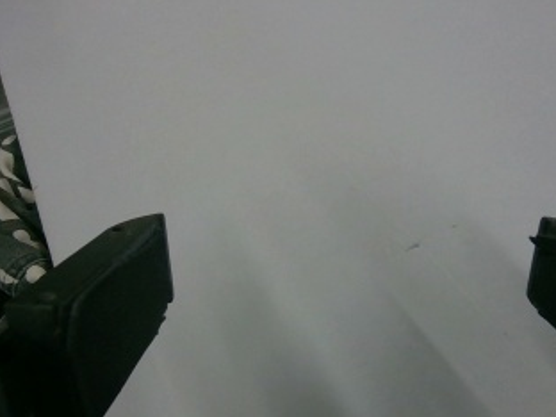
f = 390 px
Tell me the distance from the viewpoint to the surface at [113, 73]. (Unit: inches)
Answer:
The camera is 9.1 in from the surface at [113, 73].
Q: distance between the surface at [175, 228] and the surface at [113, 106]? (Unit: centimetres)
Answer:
Around 9.2 cm.
